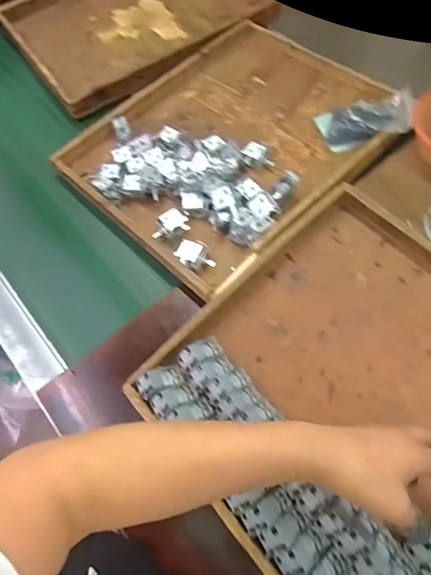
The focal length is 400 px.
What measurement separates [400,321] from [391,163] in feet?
0.890

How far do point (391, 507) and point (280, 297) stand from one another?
0.275 m

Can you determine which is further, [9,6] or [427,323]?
[9,6]

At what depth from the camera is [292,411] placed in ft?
1.585

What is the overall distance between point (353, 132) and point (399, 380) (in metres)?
0.397

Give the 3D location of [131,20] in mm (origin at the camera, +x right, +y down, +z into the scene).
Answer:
(-177, -564, 850)

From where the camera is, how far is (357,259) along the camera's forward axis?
526mm

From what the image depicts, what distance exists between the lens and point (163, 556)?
44.1cm

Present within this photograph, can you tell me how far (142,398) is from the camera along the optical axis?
476 mm

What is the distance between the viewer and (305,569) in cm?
37.2

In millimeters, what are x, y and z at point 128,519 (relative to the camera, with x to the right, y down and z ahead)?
(-64, 171, 296)

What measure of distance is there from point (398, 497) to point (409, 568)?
0.135 meters

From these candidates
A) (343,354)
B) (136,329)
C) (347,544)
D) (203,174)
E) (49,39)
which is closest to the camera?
(347,544)

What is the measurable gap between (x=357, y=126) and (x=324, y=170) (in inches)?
3.51

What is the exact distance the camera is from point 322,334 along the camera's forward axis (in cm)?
50.5

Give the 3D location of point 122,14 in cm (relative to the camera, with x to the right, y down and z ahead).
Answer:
(-20.2, -59.6, 87.7)

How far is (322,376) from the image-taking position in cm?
48.7

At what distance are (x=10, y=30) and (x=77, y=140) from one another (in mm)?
359

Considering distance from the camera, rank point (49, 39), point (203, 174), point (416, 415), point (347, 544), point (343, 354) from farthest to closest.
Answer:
point (49, 39) → point (203, 174) → point (343, 354) → point (416, 415) → point (347, 544)

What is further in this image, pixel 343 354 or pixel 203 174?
pixel 203 174

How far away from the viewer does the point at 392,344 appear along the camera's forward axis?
1.586 feet

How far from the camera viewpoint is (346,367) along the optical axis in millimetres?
487

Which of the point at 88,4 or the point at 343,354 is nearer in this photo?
the point at 343,354
